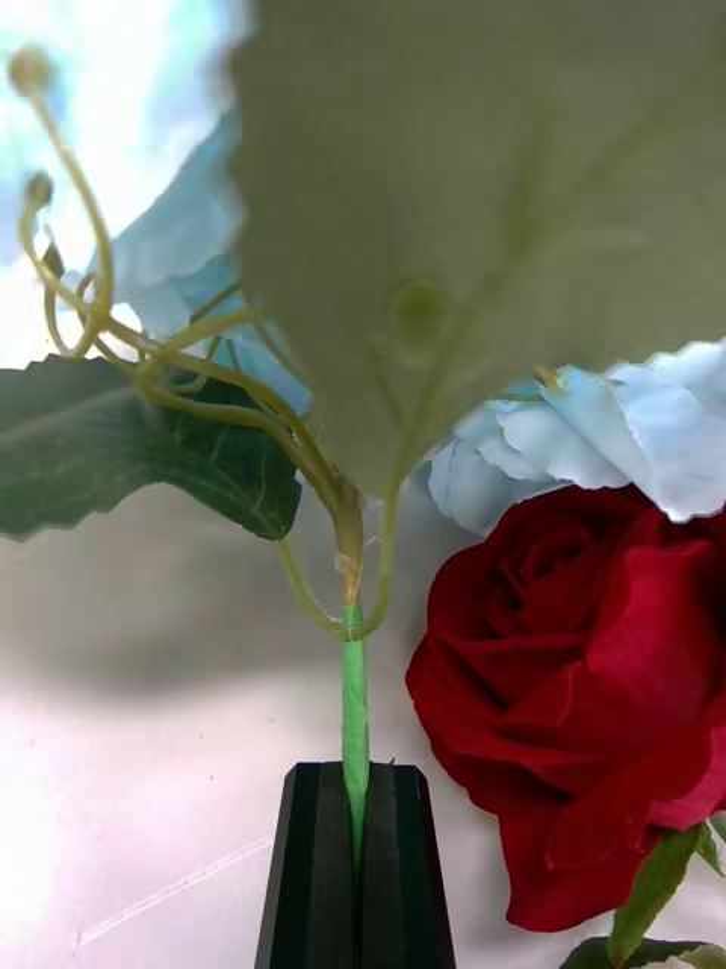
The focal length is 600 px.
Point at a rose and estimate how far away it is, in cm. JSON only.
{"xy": [583, 677], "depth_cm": 9.1}
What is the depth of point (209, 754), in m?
0.13
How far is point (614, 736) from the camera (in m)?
0.10
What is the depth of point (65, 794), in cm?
11.9
